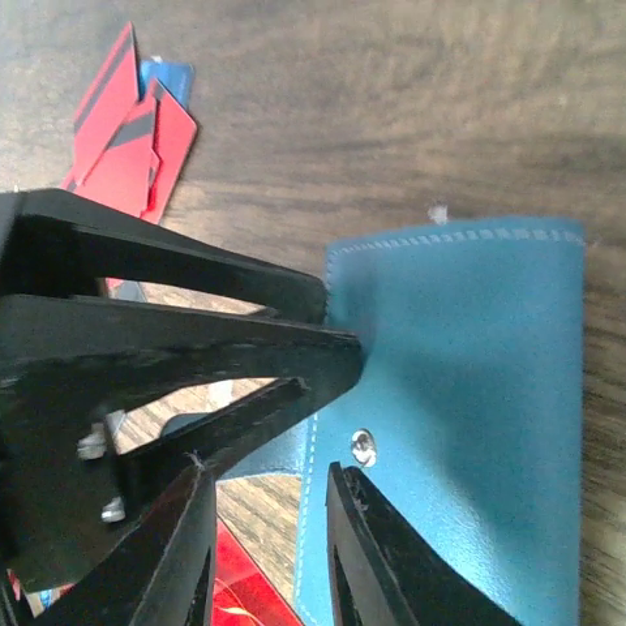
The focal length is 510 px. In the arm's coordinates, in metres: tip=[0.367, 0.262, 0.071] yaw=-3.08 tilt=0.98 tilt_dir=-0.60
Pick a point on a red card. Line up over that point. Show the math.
Red card: at (110, 98)
Going straight down, the gripper lands at: (388, 470)
Error right in the picture ≈ -0.192 m
Error up in the picture ≈ 0.174 m
Picture right, in the arm's axes = (cos(yaw), sin(yaw)) = (cos(-3.08), sin(-3.08)) = (-0.998, -0.062)
Picture up, in the arm's axes = (-sin(yaw), cos(yaw)) = (0.062, -0.998)
Move = error right * picture right + error up * picture up = -0.192 * (-0.998, -0.062) + 0.174 * (0.062, -0.998) = (0.202, -0.162) m
New position = tip + move = (0.367, 0.262) + (0.202, -0.162) = (0.569, 0.100) m
Length of the move = sqrt(0.202^2 + (-0.162)^2) = 0.259 m
Lined up before the move (within 0.02 m)? 0.259 >= 0.02, so no
